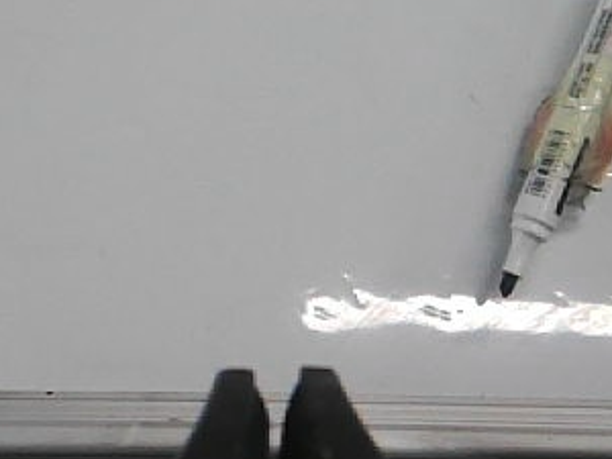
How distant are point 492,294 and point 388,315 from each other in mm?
36

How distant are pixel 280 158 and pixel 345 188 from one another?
25 mm

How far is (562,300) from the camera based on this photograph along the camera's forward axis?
0.345m

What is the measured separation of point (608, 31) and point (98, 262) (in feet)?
0.613

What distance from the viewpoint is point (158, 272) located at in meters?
0.336

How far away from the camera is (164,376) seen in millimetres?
331

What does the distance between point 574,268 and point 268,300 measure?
0.105m

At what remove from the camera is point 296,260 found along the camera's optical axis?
340 millimetres

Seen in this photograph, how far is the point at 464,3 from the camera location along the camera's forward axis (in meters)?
0.360

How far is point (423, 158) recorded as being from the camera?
1.144 feet

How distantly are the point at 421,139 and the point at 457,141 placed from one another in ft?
0.042

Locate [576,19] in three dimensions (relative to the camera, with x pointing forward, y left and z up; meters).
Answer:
(0.361, -0.097, 0.076)

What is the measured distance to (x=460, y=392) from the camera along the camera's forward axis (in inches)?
13.32

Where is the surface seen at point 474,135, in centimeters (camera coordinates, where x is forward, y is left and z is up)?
(35.1, -5.9, 3.3)

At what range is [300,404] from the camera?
0.105 meters

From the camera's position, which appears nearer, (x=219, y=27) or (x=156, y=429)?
(x=156, y=429)

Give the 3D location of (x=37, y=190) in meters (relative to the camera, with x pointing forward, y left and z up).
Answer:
(0.338, 0.091, 0.013)

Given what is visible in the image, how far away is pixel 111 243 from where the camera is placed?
0.336m

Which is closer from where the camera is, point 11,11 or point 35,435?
point 35,435
